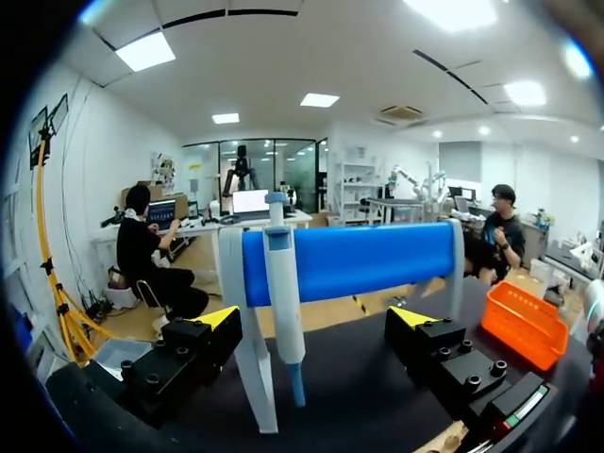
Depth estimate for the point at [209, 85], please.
approx. 7 feet

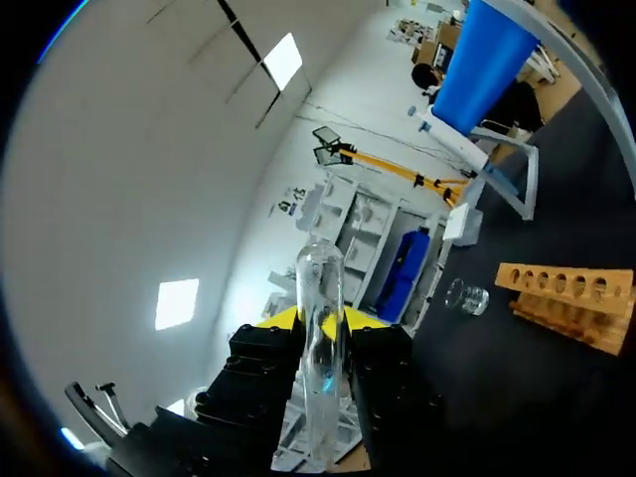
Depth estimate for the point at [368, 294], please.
approx. 8 feet

